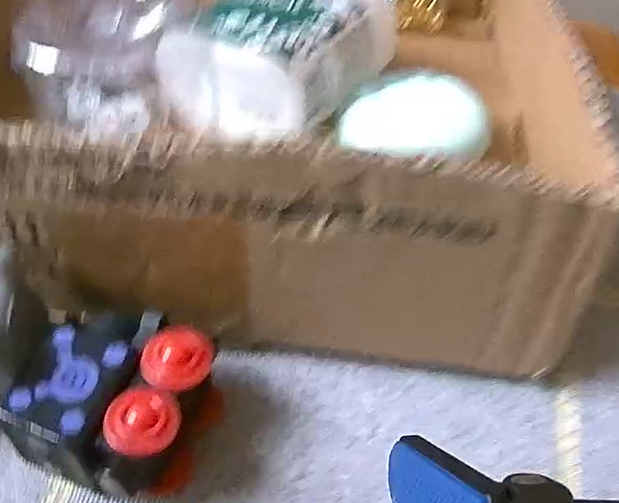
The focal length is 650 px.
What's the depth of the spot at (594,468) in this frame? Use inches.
7.2

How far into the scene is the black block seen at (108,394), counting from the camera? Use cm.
16.2

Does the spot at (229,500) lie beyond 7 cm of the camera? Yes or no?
yes

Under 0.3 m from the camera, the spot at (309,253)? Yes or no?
yes

